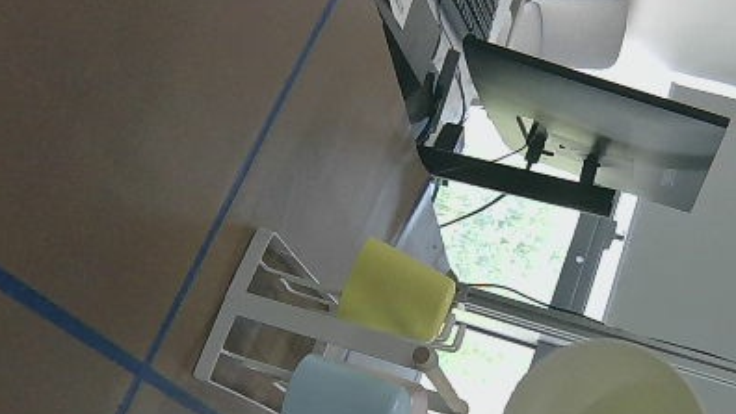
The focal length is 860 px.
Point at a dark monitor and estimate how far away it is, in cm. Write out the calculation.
Position in the image: (649, 143)
Endpoints: (478, 93), (710, 166)
Size in the image = √((710 - 478)² + (166 - 93)²) = 243 px
Physical size ≈ 31.6 cm
Depth = focal length · physical size / size in the image = 860 · 31.6 / 243 = 111.8 cm
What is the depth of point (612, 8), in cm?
241.0
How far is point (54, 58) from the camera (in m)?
0.441
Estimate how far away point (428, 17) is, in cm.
106.9
